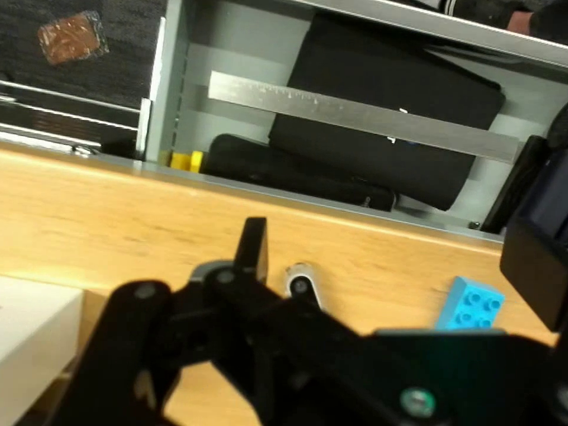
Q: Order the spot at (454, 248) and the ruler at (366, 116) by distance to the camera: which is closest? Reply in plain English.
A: The spot at (454, 248).
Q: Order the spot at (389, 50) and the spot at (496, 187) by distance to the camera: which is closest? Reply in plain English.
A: The spot at (389, 50).
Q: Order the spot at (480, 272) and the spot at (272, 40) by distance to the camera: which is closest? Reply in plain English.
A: The spot at (480, 272).
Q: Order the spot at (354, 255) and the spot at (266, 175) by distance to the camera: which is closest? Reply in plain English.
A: The spot at (354, 255).
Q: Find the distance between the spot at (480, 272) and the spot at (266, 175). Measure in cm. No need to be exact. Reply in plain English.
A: ~23 cm
